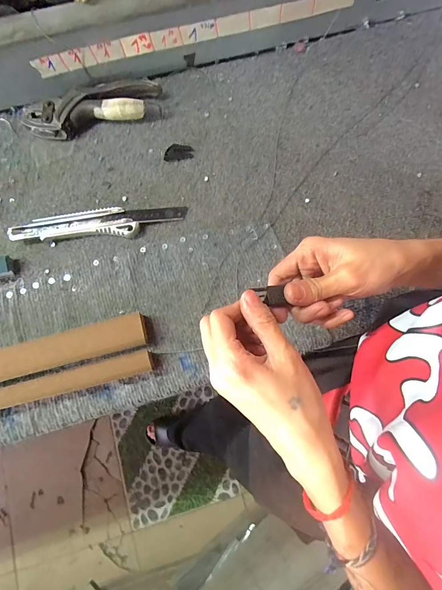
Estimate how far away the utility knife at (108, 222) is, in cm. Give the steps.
Edges: (10, 227), (182, 219)
Real span parallel to the image plane ≈ 20.7 cm
Span in pixels = √((182 − 10)² + (227 − 219)²) = 172 px
Focal length ≈ 310 px
Distance from the camera = focal length × real span / span in pixels = 310 × 20.7 / 172 = 37.3 cm
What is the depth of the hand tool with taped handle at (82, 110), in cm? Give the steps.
Edges: (23, 125), (162, 88)
Real span parallel to the image plane ≈ 18.4 cm
Span in pixels = √((162 − 23)² + (125 − 88)²) = 144 px
Distance from the camera = focal length × real span / span in pixels = 310 × 18.4 / 144 = 39.6 cm
